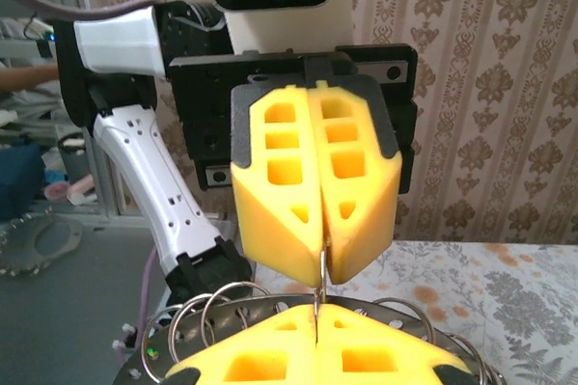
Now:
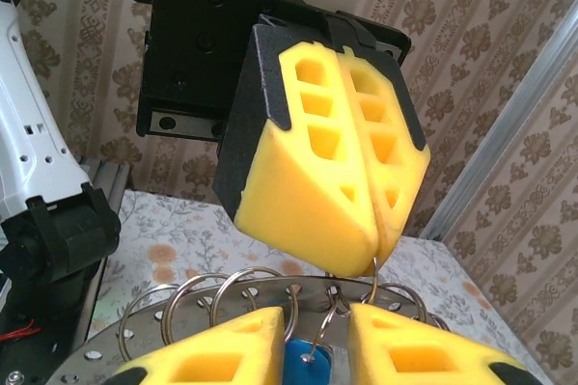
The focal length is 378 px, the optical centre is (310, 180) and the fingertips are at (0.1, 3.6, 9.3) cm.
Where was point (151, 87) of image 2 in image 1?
[196, 152]
